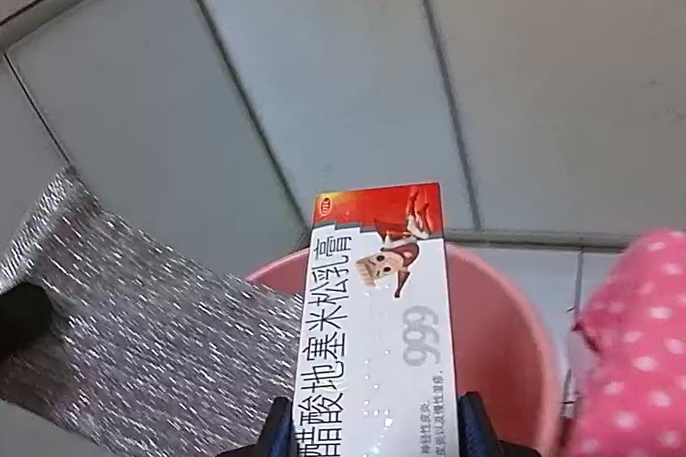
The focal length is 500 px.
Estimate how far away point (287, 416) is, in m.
0.109
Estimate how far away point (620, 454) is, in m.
0.167
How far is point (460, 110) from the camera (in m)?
0.729
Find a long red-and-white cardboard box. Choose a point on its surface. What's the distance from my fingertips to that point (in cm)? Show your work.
Where the fingertips would meet: pixel (379, 416), depth ≈ 12.9 cm
Long red-and-white cardboard box: pixel (383, 394), depth ≈ 10.9 cm
Ahead = object depth - fingertip depth = 10.9 - 12.9 = -2.0 cm
Right of the fingertips ≈ 0.1 cm
Down from the fingertips ≈ -1.1 cm
Distance = √(ahead² + right² + down²) = √((-2.0)² + 0.1² + (-1.1)²) = 2.3 cm
